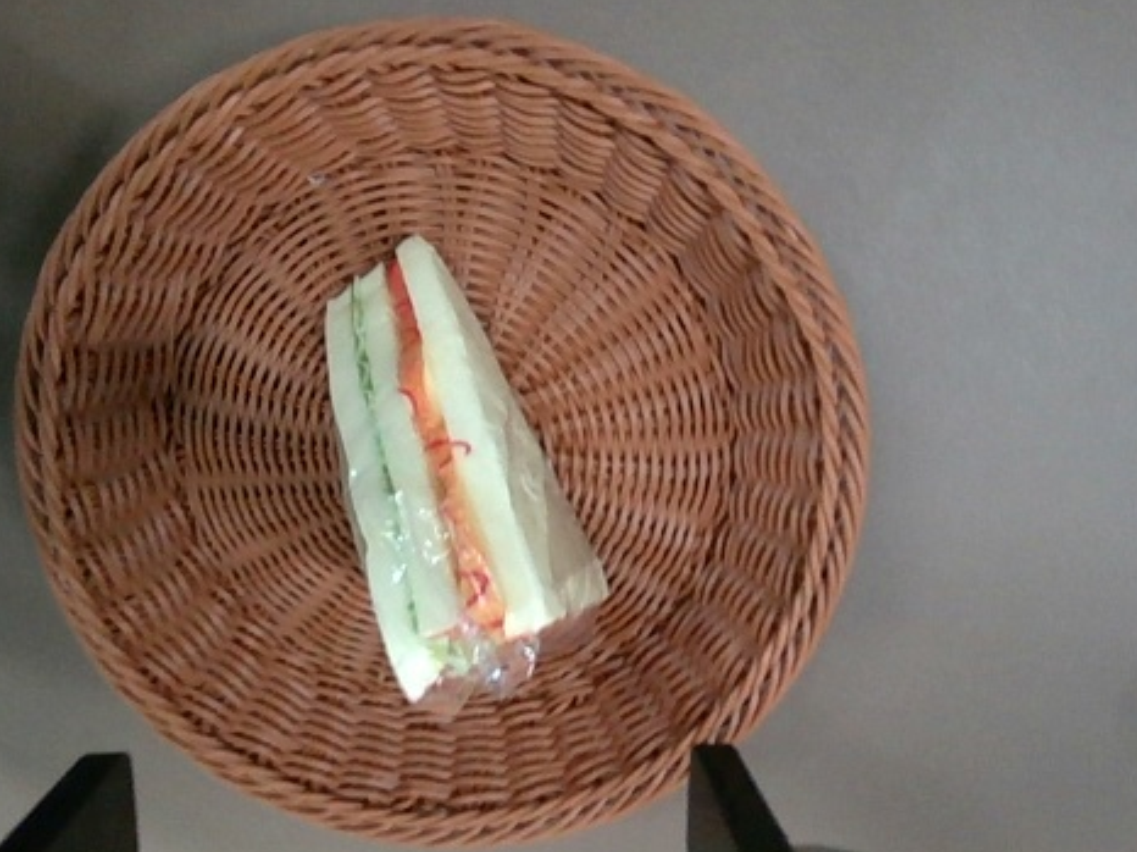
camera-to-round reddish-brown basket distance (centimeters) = 34
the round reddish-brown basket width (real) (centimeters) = 29
